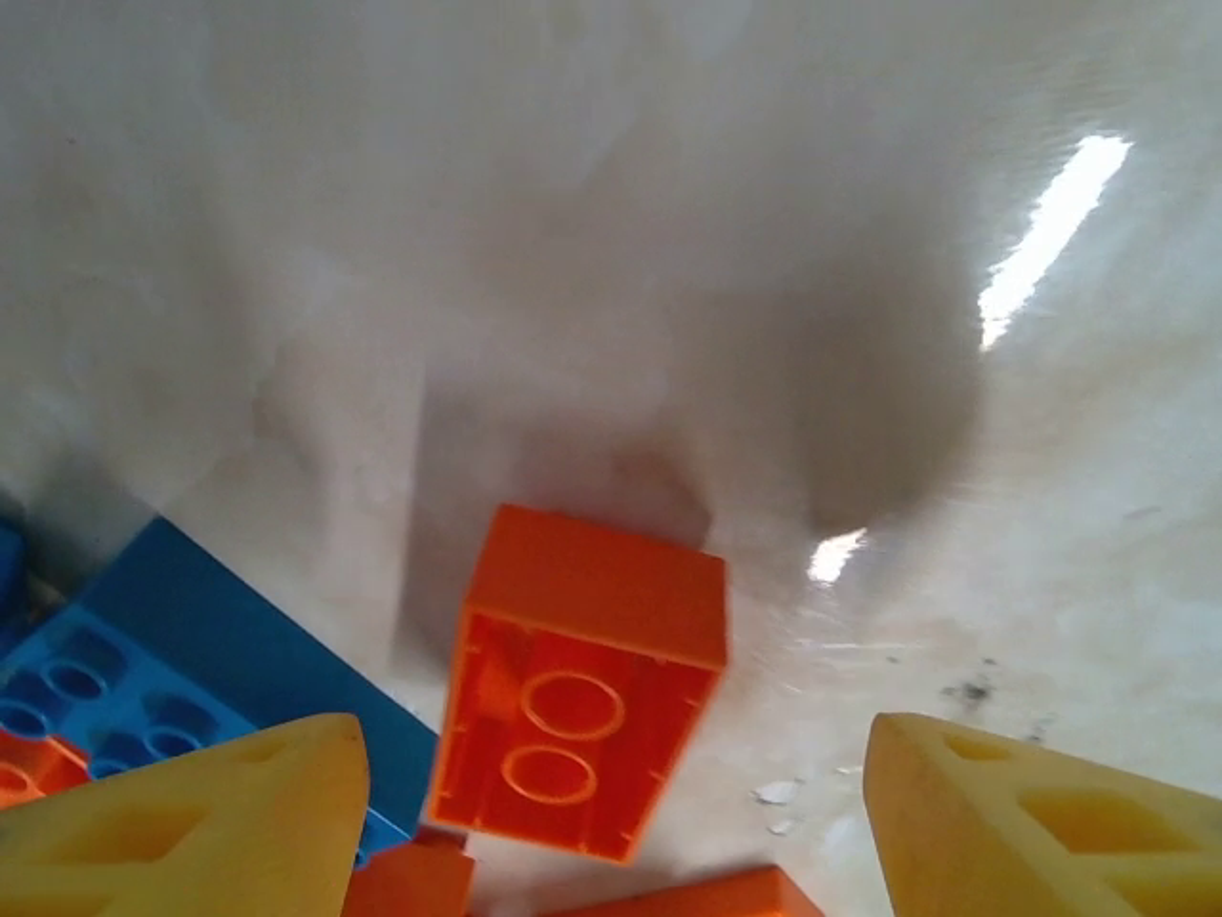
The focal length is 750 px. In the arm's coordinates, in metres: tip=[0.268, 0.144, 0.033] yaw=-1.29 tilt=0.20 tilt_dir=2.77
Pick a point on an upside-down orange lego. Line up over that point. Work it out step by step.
Upside-down orange lego: at (583, 709)
Spot straight below the gripper: (620, 720)
Offset right in the picture ≈ -0.005 m
Offset up in the picture ≈ 0.000 m
Picture right, in the arm's axes = (cos(yaw), sin(yaw)) = (cos(-1.29), sin(-1.29)) = (0.277, -0.961)
Picture up, in the arm's axes = (-sin(yaw), cos(yaw)) = (0.961, 0.277)
Move = offset right × picture right + offset up × picture up = -0.005 × (0.277, -0.961) + 0.000 × (0.961, 0.277) = (-0.001, 0.005) m
New position = tip + move = (0.268, 0.144) + (-0.001, 0.005) = (0.267, 0.149) m
Distance to move = √((-0.001)² + 0.005²) = 0.005 m
Lined up before the move (within 0.02 m)? 0.005 < 0.02, so yes
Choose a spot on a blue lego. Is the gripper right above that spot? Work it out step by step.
Blue lego: at (174, 669)
Spot straight below the gripper: (620, 720)
Offset right in the picture ≈ -0.064 m
Offset up in the picture ≈ 0.000 m
Picture right, in the arm's axes = (cos(yaw), sin(yaw)) = (cos(-1.29), sin(-1.29)) = (0.277, -0.961)
Picture up, in the arm's axes = (-sin(yaw), cos(yaw)) = (0.961, 0.277)
Move = offset right × picture right + offset up × picture up = -0.064 × (0.277, -0.961) + 0.000 × (0.961, 0.277) = (-0.018, 0.062) m
New position = tip + move = (0.268, 0.144) + (-0.018, 0.062) = (0.250, 0.206) m
Distance to move = √((-0.018)² + 0.062²) = 0.065 m
Lined up (within 0.02 m)? 0.065 ≥ 0.02, so no
